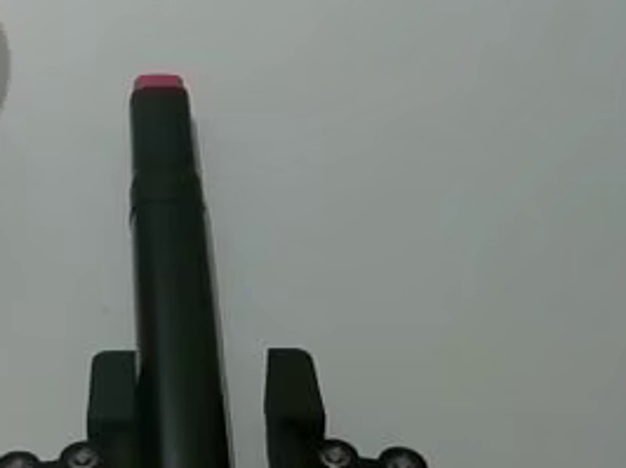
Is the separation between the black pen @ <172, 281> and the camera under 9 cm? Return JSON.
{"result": false}
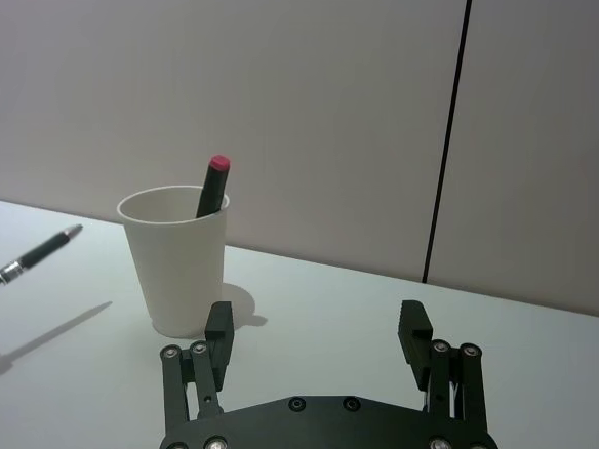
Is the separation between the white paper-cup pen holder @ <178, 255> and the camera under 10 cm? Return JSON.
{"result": false}
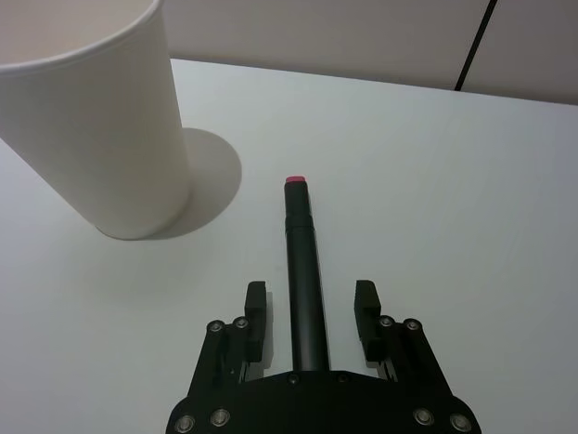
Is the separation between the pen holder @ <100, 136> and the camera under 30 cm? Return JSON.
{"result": true}
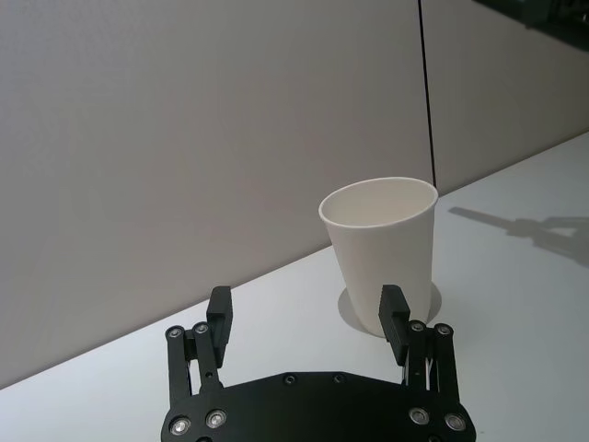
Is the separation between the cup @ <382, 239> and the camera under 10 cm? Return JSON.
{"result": false}
